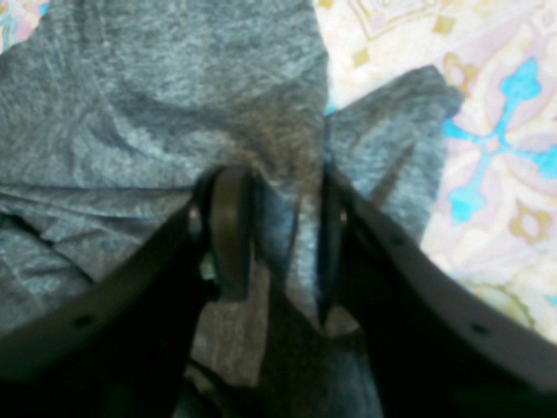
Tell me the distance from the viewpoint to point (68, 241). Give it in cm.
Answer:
15.8
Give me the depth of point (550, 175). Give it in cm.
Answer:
11.4
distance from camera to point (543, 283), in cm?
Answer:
11.2
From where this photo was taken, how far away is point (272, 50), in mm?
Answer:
136
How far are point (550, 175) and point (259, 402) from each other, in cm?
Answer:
13.8
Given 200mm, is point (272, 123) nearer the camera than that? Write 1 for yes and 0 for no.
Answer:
1
